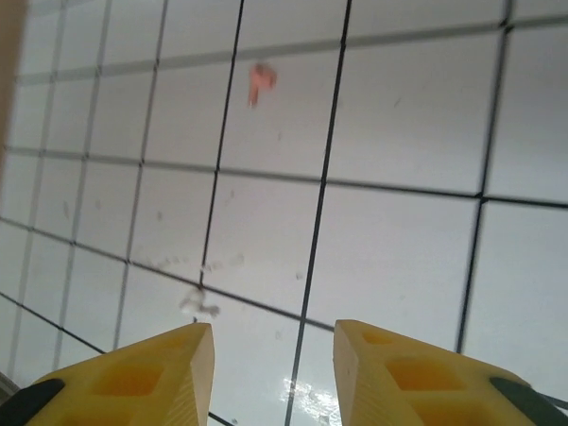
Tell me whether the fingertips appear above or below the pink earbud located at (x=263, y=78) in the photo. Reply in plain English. The fingertips appear below the pink earbud located at (x=263, y=78) in the photo.
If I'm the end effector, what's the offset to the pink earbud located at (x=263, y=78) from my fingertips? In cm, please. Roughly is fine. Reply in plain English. 0 centimetres to the left, 3 centimetres up and 24 centimetres forward to get there.
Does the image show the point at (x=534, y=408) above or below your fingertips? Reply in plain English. In the image, the point at (x=534, y=408) is below the fingertips.
